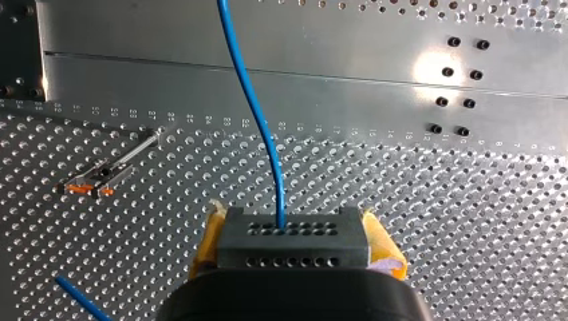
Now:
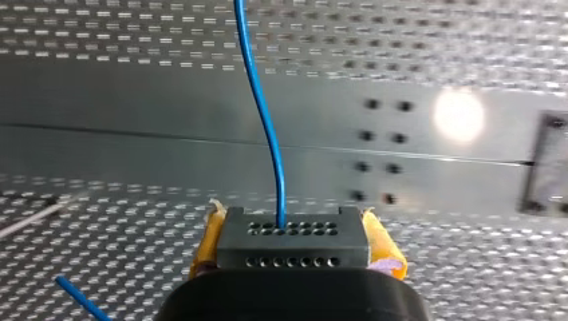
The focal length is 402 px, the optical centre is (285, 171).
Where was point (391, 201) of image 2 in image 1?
[464, 133]
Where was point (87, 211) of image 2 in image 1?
[184, 143]
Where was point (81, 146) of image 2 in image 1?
[179, 81]
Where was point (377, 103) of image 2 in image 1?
[457, 41]
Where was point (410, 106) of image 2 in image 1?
[487, 44]
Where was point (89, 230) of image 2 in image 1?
[184, 161]
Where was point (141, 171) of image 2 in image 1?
[235, 105]
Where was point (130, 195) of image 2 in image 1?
[224, 128]
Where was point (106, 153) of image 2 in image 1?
[203, 87]
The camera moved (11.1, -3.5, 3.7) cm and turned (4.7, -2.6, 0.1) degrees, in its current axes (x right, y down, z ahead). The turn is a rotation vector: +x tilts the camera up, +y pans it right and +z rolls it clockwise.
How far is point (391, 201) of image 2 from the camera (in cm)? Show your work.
Same point in image 1: (464, 133)
Lens distortion: small
Corrected for the turn = (464, 133) rotated by (-4.7, 2.6, -0.1) degrees = (485, 165)
Shift in x = 485 - 391 = 94 px
Pixels from centre = 485 - 285 = 200 px
Depth = (focal length * move right - pixels from centre * move ahead) / shift = (402 * 11.1 - 200 * 3.7) / 94 = (4462.2 - 740) / 94 = 3722.2 / 94 = 39.6 cm
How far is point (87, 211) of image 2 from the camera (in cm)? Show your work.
Same point in image 1: (184, 143)
Lens distortion: small
Corrected for the turn = (184, 143) rotated by (-4.7, 2.6, -0.1) degrees = (203, 176)
Shift in x = 203 - 87 = 116 px
Pixels from centre = 203 - 285 = -82 px
Depth = (focal length * move right - pixels from centre * move ahead) / shift = (402 * 11.1 - (-82) * 3.7) / 116 = (4462.2 - (-303.4)) / 116 = 4765.6 / 116 = 41.1 cm
